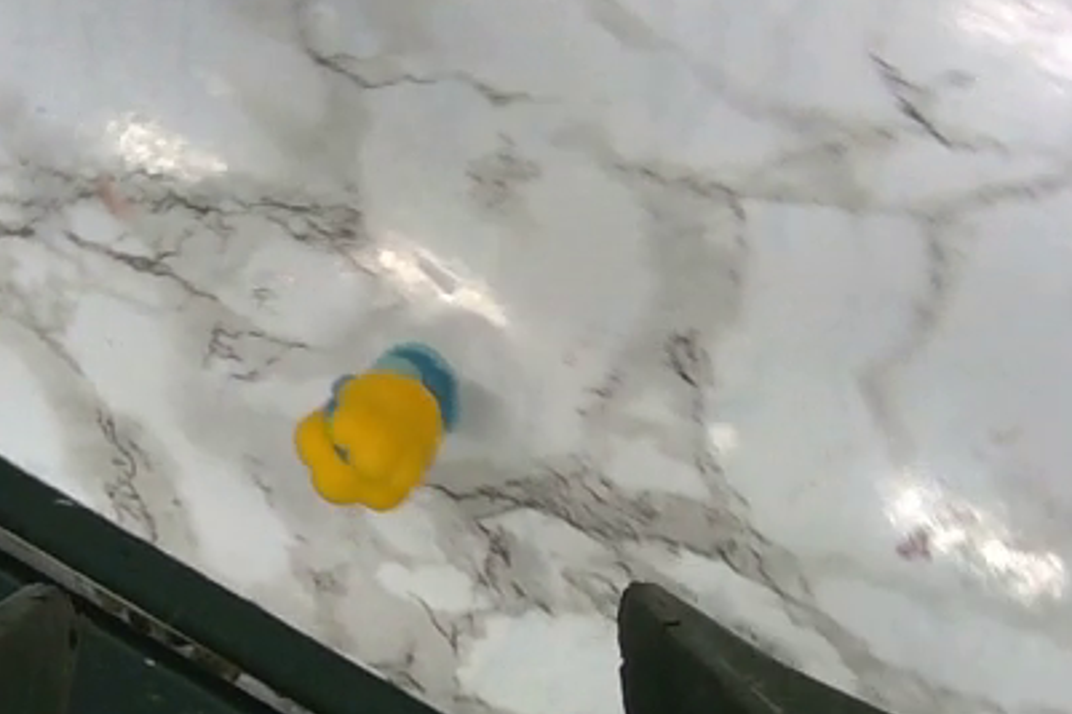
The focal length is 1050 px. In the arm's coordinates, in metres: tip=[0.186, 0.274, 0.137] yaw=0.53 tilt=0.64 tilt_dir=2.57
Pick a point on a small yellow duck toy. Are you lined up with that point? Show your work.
Small yellow duck toy: pixel (367, 445)
Where the gripper would land, going straight down: (520, 398)
Gap right in the image: about -0.023 m
Gap up in the image: about 0.000 m
Image right, in the arm's axes = (cos(yaw), sin(yaw)) = (cos(0.53), sin(0.53)) = (0.863, 0.506)
Image up, in the arm's axes = (-sin(yaw), cos(yaw)) = (-0.506, 0.863)
Move = gap right * image right + gap up * image up = -0.023 * (0.863, 0.506) + 0.000 * (-0.506, 0.863) = (-0.020, -0.012) m
New position = tip + move = (0.186, 0.274) + (-0.020, -0.012) = (0.166, 0.262) m
Distance to move = sqrt((-0.020)^2 + (-0.012)^2) = 0.023 m
Lined up (within 0.02 m)? 0.023 >= 0.02, so no
